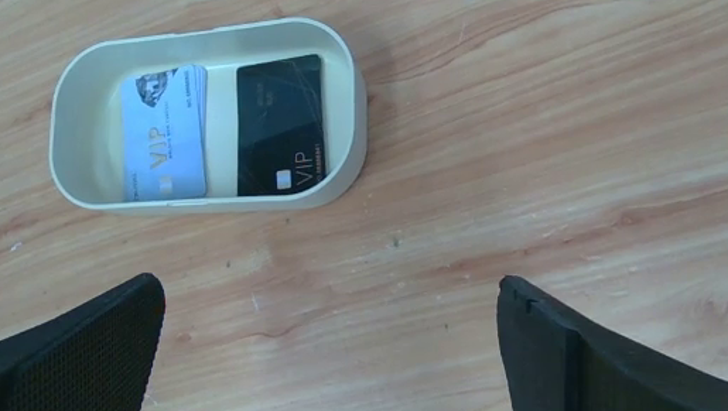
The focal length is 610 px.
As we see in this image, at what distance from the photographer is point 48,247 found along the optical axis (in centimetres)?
40.1

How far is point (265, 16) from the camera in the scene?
1.276 feet

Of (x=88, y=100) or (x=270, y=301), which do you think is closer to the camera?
(x=270, y=301)

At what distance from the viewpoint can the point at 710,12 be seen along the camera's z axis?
326 millimetres

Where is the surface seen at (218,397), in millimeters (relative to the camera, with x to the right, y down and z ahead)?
(-86, 114, 356)

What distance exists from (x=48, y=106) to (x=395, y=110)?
0.246 m

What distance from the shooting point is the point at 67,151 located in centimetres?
37.0

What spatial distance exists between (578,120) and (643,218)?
62mm

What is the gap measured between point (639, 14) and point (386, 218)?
178mm

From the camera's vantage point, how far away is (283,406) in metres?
0.347

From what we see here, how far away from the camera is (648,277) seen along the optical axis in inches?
12.29

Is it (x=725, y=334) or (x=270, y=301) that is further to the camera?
(x=270, y=301)

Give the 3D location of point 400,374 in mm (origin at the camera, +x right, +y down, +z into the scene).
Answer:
(20, 93, 334)

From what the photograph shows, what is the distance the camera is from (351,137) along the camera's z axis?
0.316 m

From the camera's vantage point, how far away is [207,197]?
37.1 centimetres

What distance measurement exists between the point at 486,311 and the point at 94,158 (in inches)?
10.29

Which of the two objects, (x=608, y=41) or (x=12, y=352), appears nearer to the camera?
(x=12, y=352)

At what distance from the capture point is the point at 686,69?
0.324 meters

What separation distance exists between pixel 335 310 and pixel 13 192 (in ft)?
0.808

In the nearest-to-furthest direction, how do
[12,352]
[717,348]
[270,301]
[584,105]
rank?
1. [12,352]
2. [717,348]
3. [584,105]
4. [270,301]

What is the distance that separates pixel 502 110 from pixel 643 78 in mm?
76

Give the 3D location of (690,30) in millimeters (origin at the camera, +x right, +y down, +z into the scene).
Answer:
(174, -94, 327)

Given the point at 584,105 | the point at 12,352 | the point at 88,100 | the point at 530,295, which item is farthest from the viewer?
the point at 88,100
